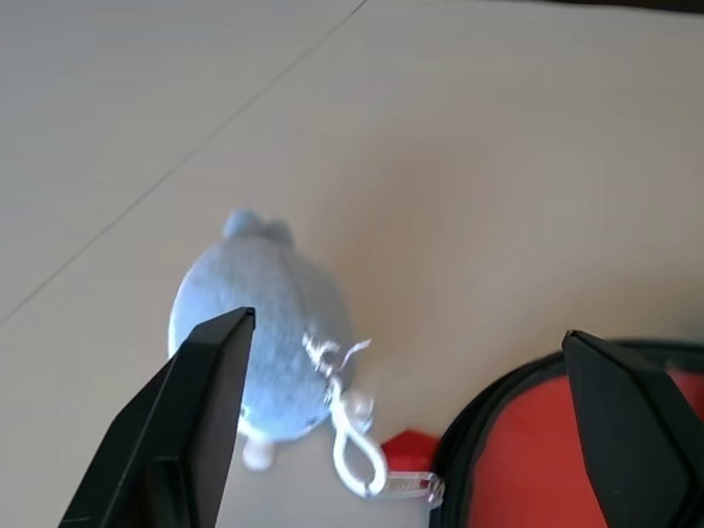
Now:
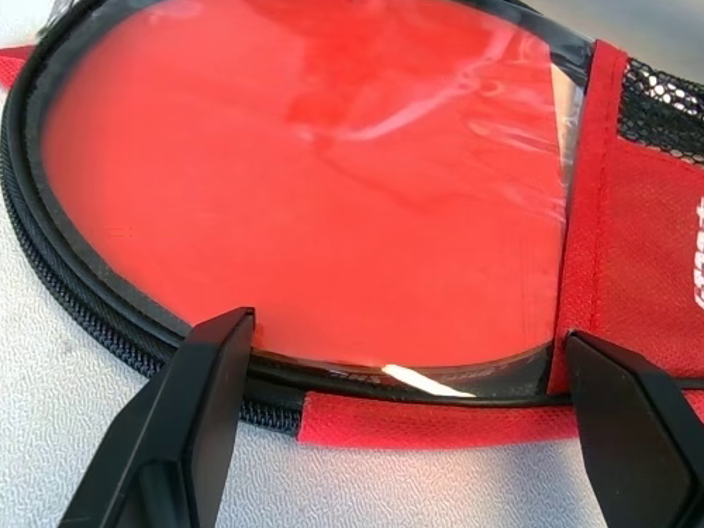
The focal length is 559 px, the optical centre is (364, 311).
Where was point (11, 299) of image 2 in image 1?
out of view
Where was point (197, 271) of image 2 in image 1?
out of view
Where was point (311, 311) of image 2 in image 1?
out of view
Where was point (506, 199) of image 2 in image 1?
out of view
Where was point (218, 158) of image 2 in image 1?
out of view
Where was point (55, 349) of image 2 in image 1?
out of view
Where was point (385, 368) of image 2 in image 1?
out of view
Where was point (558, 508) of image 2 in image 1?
out of view
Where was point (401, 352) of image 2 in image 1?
out of view
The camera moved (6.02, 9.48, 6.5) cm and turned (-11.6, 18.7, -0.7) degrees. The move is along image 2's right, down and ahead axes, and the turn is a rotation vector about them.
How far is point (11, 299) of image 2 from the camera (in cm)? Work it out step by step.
In image 1: out of view, so can't triangulate
Depth by eye ≈ 13.7 cm
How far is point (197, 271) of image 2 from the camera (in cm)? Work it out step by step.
In image 1: out of view, so can't triangulate
Depth by eye ≈ 12.9 cm
